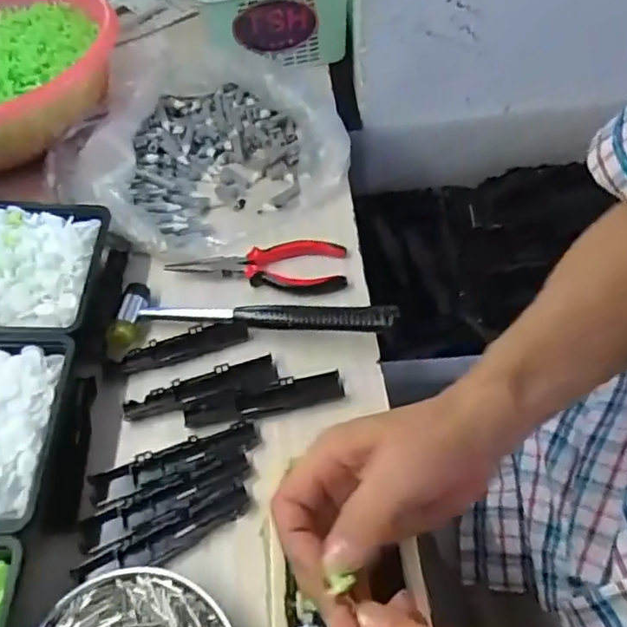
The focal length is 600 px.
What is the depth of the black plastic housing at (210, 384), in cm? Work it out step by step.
Endpoints: (123, 409), (276, 366)
Real size ≈ 12.4 cm
Size in pixels = √((276 - 123)² + (409 - 366)²) = 159 px
Distance from the camera = focal length · real size / size in pixels = 600 · 12.4 / 159 = 46.8 cm
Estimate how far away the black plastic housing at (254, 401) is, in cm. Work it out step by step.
Endpoints: (184, 419), (343, 382)
Real size ≈ 12.4 cm
Size in pixels = √((343 - 184)² + (419 - 382)²) = 163 px
Distance from the camera = focal length · real size / size in pixels = 600 · 12.4 / 163 = 45.6 cm
